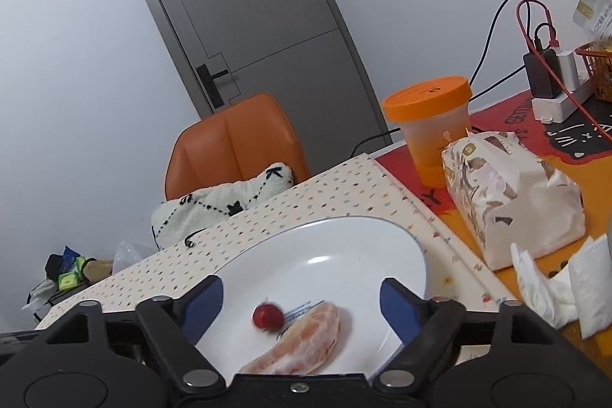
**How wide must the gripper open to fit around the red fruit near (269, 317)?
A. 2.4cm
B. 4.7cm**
A

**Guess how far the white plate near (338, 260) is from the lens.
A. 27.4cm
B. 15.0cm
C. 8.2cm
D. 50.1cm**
A

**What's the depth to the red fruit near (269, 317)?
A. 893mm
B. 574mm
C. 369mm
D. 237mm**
D

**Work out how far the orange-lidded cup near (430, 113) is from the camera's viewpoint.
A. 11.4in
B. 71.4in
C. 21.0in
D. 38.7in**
A

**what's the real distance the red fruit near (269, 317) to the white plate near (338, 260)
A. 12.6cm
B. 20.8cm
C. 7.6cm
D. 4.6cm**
C

